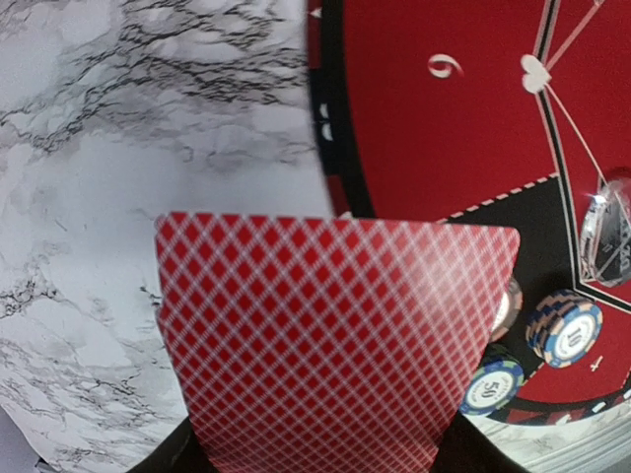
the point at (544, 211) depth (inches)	5.1
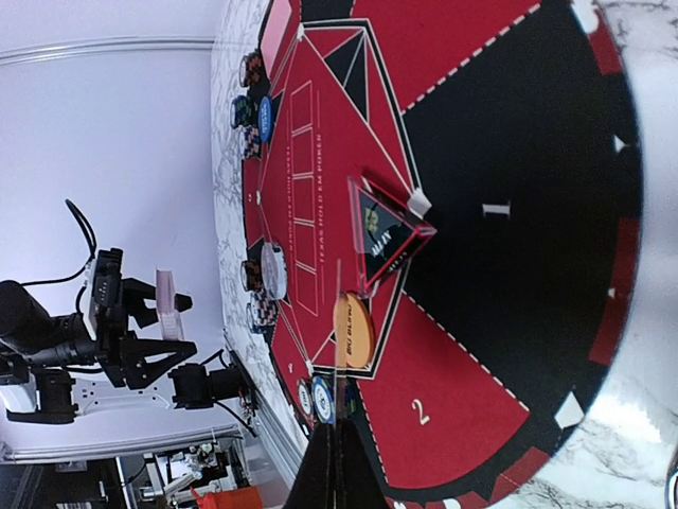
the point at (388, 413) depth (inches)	7.9
